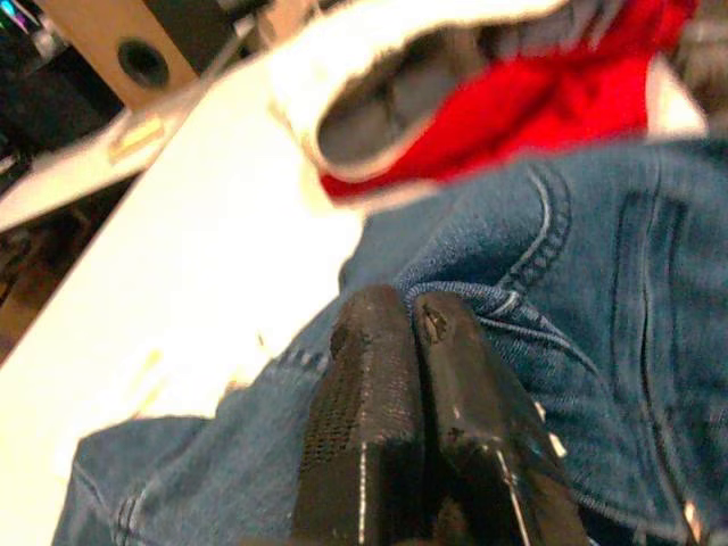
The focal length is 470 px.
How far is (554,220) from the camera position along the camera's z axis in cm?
12.0

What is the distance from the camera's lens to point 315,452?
5.9 centimetres

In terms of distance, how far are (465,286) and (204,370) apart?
0.26m

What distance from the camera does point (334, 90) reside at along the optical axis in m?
0.38

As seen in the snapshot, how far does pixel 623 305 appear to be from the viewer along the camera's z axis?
5.26 inches

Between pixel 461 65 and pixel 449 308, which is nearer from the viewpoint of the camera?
pixel 449 308

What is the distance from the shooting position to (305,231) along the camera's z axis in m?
0.42

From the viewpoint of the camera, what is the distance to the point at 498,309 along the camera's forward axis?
10.8cm

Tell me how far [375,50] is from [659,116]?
21.5cm

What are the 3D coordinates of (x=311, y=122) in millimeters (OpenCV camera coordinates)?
(-44, -124, 379)

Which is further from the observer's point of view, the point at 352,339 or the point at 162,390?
the point at 162,390

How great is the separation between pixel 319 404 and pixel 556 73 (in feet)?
1.27

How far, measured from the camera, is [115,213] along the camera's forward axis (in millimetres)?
678

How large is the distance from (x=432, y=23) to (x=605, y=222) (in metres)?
0.29

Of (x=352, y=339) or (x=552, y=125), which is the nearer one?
(x=352, y=339)

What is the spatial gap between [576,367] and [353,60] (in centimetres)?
32.6

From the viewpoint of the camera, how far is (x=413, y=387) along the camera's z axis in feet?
0.21

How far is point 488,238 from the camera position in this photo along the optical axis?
0.377ft

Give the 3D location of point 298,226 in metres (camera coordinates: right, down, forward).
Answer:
(-0.061, -0.042, 0.427)

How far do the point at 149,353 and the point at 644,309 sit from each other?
0.35 m

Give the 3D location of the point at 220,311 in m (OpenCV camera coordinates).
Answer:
(-0.122, 0.034, 0.388)
